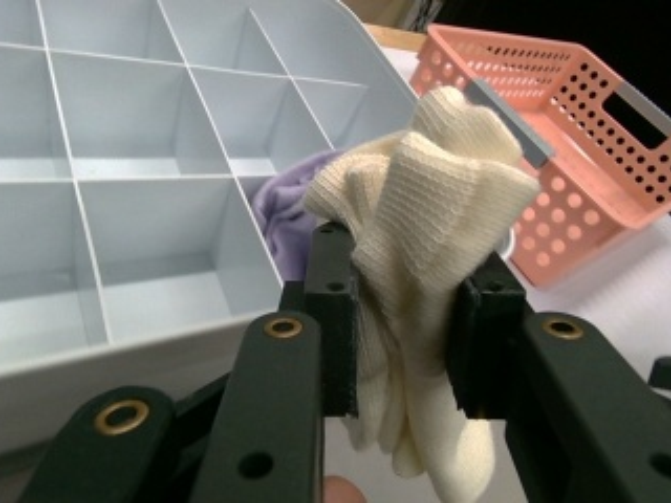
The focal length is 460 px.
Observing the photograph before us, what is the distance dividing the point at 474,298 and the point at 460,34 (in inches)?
14.01

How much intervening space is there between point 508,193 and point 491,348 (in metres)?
0.03

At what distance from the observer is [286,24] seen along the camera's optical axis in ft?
1.05

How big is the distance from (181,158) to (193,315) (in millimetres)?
96

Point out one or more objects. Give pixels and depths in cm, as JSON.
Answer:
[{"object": "smooth matt plastic organizer", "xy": [61, 210], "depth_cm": 17.6}, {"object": "cream ribbed-knit sock", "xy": [428, 210], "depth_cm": 8.1}]

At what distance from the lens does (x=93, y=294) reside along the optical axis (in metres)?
0.15

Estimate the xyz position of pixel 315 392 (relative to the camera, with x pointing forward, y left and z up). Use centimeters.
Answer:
(5.8, 0.3, -1.8)

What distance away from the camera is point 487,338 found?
3.03 inches

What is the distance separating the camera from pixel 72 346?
7.29 inches

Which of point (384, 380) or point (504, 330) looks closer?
point (504, 330)

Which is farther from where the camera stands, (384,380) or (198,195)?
(198,195)

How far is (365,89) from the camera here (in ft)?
1.00

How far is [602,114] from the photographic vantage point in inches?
20.11

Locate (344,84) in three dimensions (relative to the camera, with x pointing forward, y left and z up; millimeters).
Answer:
(294, -6, 108)

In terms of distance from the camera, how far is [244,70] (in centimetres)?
32.0

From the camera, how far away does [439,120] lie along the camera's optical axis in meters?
0.09

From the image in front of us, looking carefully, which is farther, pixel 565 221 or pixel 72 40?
pixel 565 221

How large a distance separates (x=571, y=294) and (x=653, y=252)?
0.564ft
